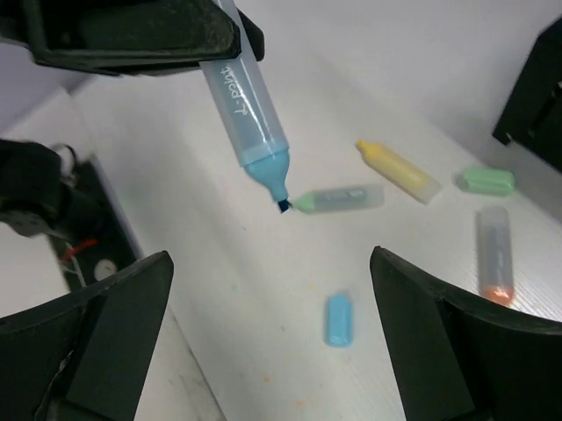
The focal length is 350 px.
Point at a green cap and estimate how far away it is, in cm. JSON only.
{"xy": [480, 180], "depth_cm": 32.3}
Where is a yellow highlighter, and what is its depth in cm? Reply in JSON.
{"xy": [385, 161], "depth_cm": 36.1}
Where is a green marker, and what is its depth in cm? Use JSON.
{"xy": [365, 196], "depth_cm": 35.5}
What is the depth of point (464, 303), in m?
0.086
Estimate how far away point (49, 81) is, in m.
0.579
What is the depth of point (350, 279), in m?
0.341
